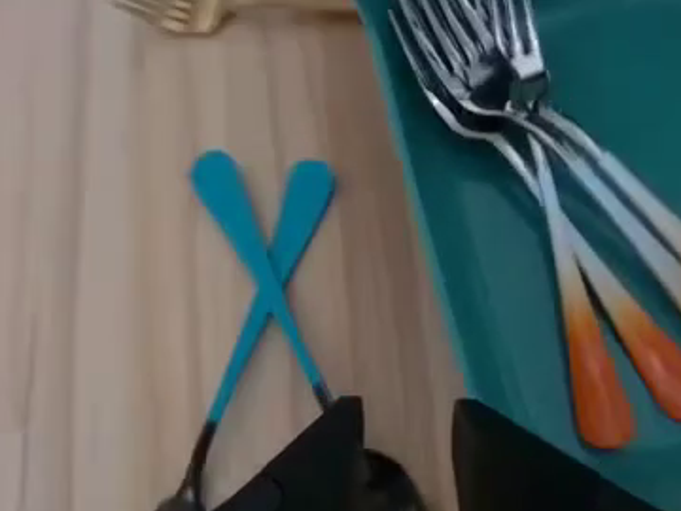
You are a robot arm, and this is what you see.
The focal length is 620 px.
[request] The gold fork at x=188, y=10 — how far ahead of the fingertips along the approach axis? Measure in millimeters.
[reply] 223
[request] how much left or right till im lined up with the gold fork at x=188, y=10
Measure in millimeters.
[reply] left: 93
[request] How much up or down, in gripper terms, separates the jaws' aim from the gold fork at x=188, y=10? Measure in millimeters.
[reply] up: 97
